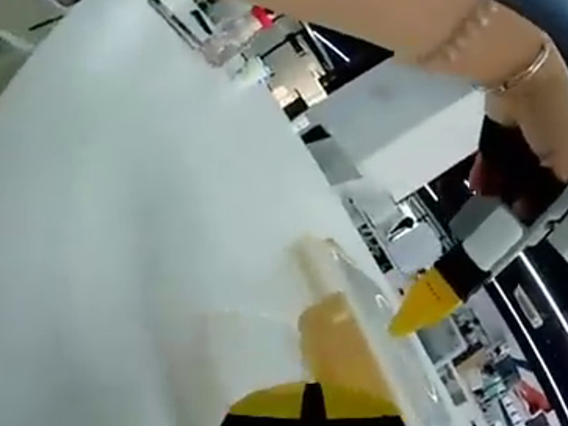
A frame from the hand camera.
What's the camera's distance to the surface at 531,102? No need to be exact.
=> about 14 cm
From where this photo was taken, how far away is the surface at 490,127? No need to be exact.
=> about 19 cm
Check whether the surface at 194,382 lies at a greater depth than the surface at 207,232. True or false?
=> false
Tell me which of the surface at 141,173 and the surface at 104,306 sits nearer to the lens.
=> the surface at 104,306
How far away does the surface at 474,99 sit from the point where this was shot? No need to be exact.
=> about 290 cm
Tell me how far it is between the surface at 474,99 and the surface at 194,382. No need to be exact.
=> about 366 cm
